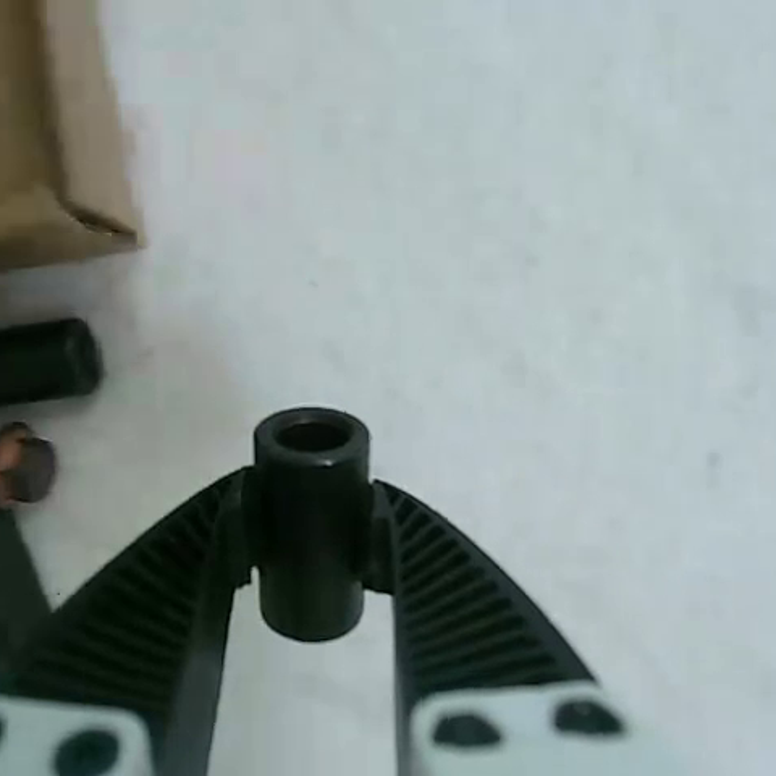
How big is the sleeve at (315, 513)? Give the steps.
True size ≈ 4.1 cm
Edges: (312, 407), (319, 642)
Size in pixels = sqrt((319 - 312)^2 + (642 - 407)^2) = 235 px
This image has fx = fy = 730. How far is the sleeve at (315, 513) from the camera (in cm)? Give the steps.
Distance = focal length * true size / size in pixels = 730 * 4.1 / 235 = 12.7 cm
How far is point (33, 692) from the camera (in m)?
0.081
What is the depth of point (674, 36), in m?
0.155
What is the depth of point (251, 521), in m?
0.122
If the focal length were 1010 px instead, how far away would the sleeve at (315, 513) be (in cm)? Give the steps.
Distance = focal length * true size / size in pixels = 1010 * 4.1 / 235 = 17.6 cm
